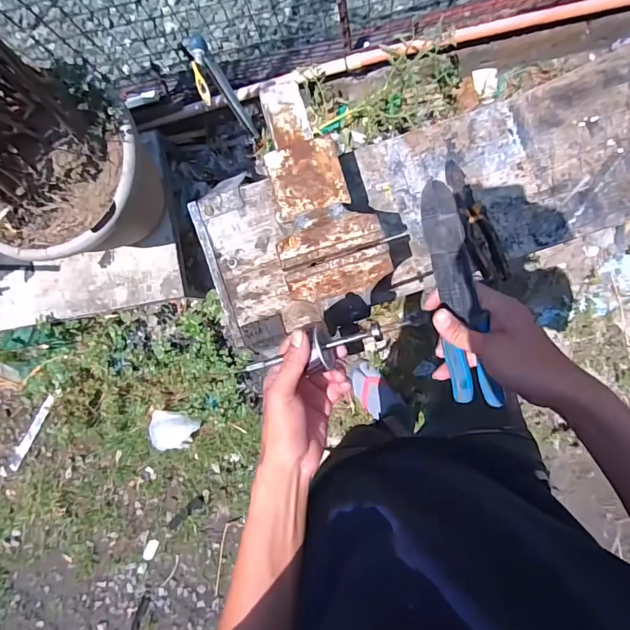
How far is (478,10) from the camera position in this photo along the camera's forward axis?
1.12m

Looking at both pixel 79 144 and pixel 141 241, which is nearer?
pixel 79 144

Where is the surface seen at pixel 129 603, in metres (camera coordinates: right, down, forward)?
(-0.649, 1.010, 1.470)

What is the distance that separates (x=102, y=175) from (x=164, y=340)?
2.084ft

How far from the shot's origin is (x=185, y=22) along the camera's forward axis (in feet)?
5.22

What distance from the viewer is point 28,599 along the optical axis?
150.9cm

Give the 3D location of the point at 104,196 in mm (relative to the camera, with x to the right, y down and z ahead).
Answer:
(-450, -254, 897)

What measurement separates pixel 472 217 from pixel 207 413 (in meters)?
1.02

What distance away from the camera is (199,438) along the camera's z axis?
141.8cm

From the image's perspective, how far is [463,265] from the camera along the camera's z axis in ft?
1.35

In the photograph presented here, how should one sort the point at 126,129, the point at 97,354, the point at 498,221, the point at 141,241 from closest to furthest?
the point at 498,221 < the point at 126,129 < the point at 141,241 < the point at 97,354

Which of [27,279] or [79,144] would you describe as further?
[27,279]

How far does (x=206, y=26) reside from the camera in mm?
1579

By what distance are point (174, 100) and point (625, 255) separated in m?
1.44

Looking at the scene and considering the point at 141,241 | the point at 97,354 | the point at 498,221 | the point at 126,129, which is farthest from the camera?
the point at 97,354

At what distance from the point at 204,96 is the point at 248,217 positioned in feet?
1.10

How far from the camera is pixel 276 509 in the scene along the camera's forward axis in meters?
0.40

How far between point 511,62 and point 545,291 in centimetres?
70.4

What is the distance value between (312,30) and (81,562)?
6.791 feet

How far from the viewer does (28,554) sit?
1512mm

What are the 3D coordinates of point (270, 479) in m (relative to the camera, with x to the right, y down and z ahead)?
(-0.043, 0.159, 0.404)

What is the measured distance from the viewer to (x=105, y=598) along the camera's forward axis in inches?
58.09

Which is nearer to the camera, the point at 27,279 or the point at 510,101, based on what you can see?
the point at 510,101
